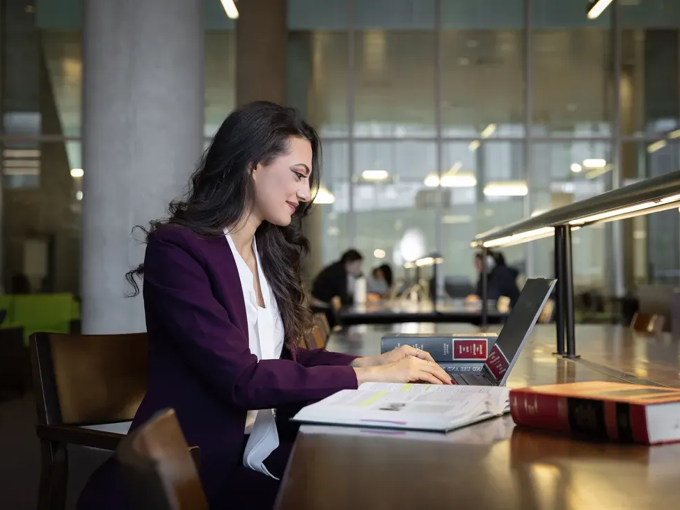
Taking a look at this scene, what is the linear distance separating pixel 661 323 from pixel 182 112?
8.74ft

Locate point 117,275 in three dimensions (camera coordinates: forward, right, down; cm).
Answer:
(361, -108, 10)

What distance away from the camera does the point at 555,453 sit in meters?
0.97

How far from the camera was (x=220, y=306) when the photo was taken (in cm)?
154

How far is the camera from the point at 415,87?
36.1 ft

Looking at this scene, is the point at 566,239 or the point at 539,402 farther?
the point at 566,239

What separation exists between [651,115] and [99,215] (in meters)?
9.30

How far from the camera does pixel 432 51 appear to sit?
10988 millimetres

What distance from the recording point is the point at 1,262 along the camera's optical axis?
10.6 metres

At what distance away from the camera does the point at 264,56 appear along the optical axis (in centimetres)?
1003

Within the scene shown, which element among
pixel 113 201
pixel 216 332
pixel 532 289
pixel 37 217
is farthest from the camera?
pixel 37 217

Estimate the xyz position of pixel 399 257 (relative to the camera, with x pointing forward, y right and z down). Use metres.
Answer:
(10.71, 0.86, 0.03)

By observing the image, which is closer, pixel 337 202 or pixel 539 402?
pixel 539 402

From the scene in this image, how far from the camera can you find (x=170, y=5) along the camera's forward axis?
12.1 ft

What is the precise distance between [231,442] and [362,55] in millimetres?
10088

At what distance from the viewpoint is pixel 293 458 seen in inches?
37.1

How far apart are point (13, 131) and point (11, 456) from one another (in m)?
7.83

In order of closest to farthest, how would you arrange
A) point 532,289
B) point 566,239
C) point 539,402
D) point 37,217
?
point 539,402
point 532,289
point 566,239
point 37,217

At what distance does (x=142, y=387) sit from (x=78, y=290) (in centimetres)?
896

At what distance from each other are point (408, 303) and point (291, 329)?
5.16m

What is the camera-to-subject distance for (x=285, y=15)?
1054 centimetres

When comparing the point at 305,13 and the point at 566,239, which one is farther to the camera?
the point at 305,13

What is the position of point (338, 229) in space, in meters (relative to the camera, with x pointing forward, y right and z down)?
(10.76, -0.02, -0.37)
